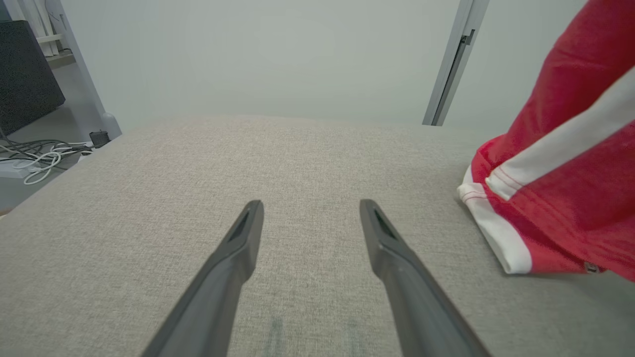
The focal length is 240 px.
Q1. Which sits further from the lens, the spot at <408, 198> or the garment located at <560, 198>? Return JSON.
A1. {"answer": "spot at <408, 198>"}

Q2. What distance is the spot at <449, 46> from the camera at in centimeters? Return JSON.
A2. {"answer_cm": 57}

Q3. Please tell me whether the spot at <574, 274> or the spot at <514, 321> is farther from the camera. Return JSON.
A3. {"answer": "spot at <574, 274>"}

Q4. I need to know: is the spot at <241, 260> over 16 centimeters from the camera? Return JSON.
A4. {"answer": false}

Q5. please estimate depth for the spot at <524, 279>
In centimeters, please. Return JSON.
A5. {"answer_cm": 18}

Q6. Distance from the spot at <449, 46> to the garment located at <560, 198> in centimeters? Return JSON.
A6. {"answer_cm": 53}

